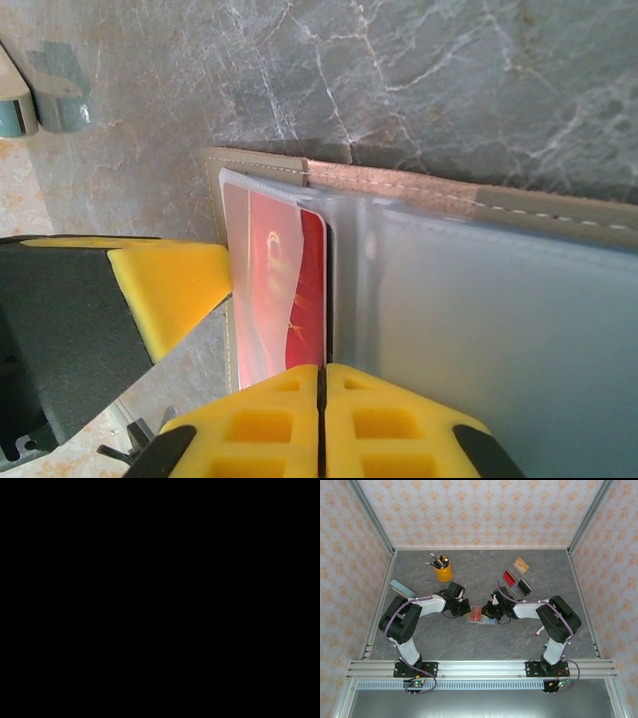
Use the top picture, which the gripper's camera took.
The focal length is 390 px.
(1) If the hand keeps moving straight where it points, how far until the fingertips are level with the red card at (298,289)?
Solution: around 0.017 meters
